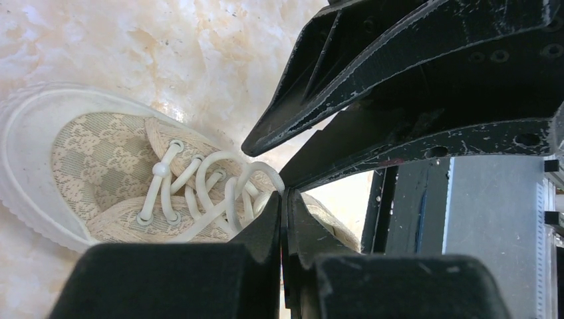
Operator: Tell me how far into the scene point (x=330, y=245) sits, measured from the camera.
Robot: Around 0.08 m.
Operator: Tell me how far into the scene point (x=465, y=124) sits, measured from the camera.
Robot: Around 0.12 m.
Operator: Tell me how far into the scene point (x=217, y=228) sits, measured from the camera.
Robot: Around 0.17 m.
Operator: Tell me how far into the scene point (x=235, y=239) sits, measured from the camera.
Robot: Around 0.08 m.
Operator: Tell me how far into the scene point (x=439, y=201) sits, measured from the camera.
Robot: Around 0.42 m.
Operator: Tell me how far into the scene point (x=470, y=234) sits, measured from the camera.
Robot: Around 0.46 m.
